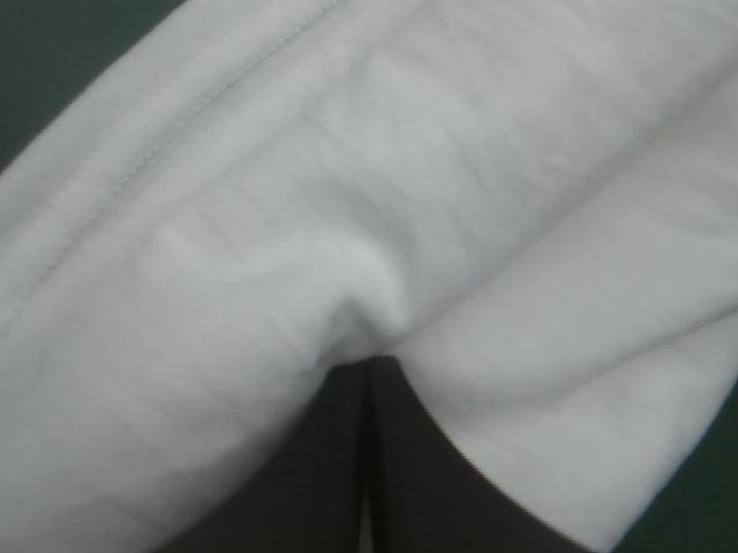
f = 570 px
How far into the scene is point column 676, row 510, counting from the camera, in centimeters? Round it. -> 15 cm.
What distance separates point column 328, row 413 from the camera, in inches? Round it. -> 4 in.
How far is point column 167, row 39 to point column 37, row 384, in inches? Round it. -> 3 in.
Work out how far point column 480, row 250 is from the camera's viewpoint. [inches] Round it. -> 5 in.
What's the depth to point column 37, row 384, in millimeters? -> 102 mm.
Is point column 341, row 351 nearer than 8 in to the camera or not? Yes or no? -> Yes.
